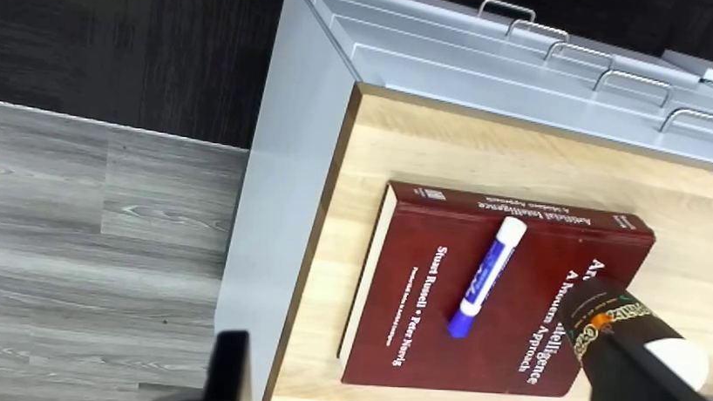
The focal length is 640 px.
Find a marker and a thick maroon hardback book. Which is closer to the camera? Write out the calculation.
Marker: pixel (512, 229), depth ≈ 51.7 cm
Thick maroon hardback book: pixel (512, 358), depth ≈ 62.1 cm
Comparison: 51.7 < 62.1
Closer: marker
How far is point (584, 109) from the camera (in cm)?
64.1
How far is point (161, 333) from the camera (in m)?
1.688
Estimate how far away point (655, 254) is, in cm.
61.7
